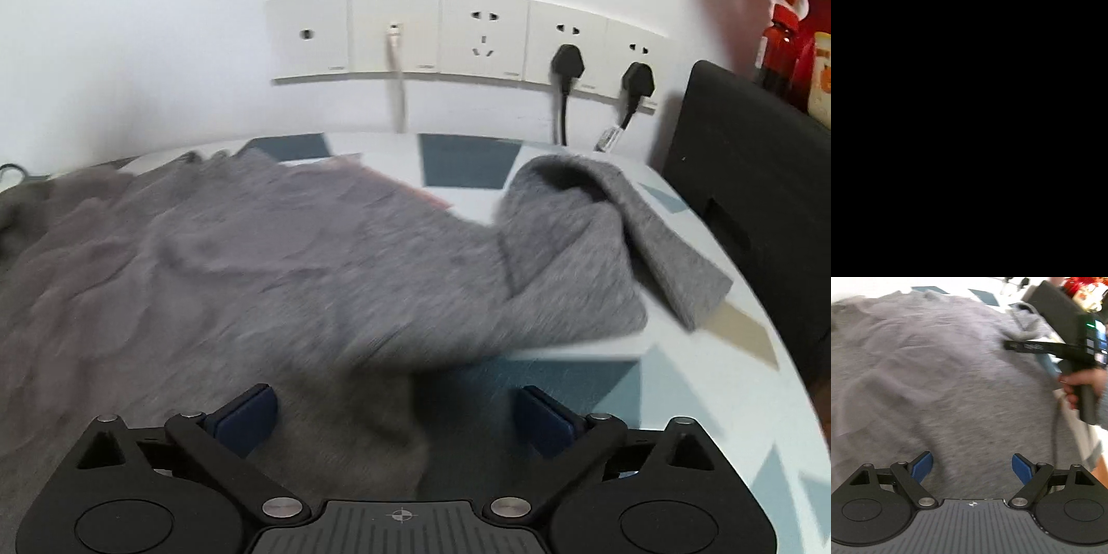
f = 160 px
Operator: I'm wondering how far point x=944, y=548 is from the grey knit sweater @ x=933, y=379. (in centimeters) Roughly is fine.
Robot: 18 centimetres.
Operator: I'm trying to tell which is farther from the camera, point x=944, y=548 or the grey knit sweater @ x=933, y=379.
Robot: The grey knit sweater @ x=933, y=379.
Operator: Looking at this photo, is point x=955, y=423 or point x=1004, y=392 farther from where the picture was taken?
Robot: Point x=1004, y=392.
Operator: Estimate depth: point x=893, y=423. (in centimeters) Roughly is fine.
Robot: 15 centimetres.
Operator: Estimate how far from the lens point x=1053, y=328 is. (in centimeters) Roughly is fine.
Robot: 44 centimetres.
Operator: does the camera sit more than 8 centimetres from point x=907, y=389
(yes/no)
Robot: Yes.
Operator: What's the z-distance of point x=867, y=348 from the camera? (in centimeters) Roughly is fine.
Robot: 18 centimetres.
Operator: Estimate the true distance between point x=1004, y=392 and point x=907, y=389. (in centimeters) Roughly is fine.
Robot: 13 centimetres.
